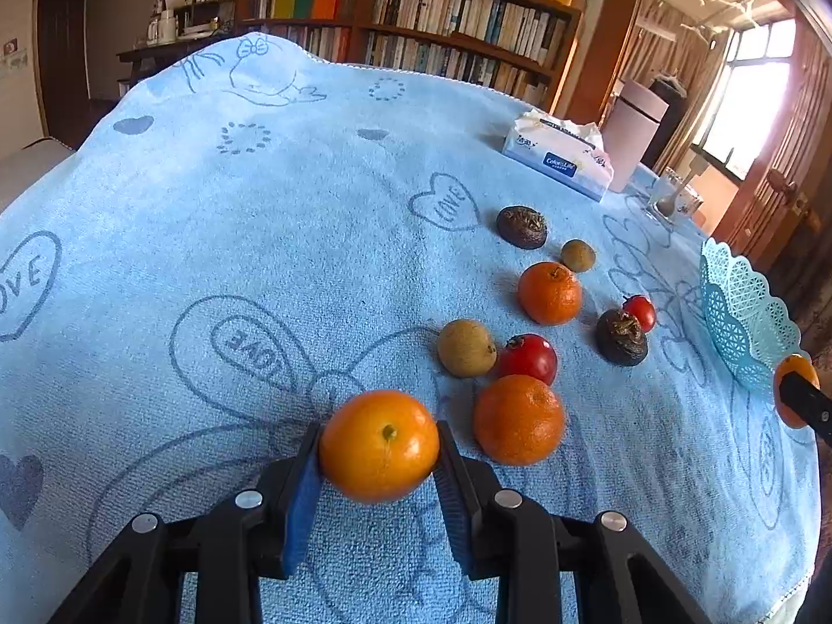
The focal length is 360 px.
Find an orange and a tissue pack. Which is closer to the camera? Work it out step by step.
Orange: pixel (380, 445), depth ≈ 9.8 cm
Tissue pack: pixel (564, 151), depth ≈ 31.0 cm
Comparison: 9.8 < 31.0
Closer to the camera: orange
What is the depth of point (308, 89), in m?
0.378
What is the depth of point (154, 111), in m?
0.214
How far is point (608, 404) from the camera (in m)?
0.172
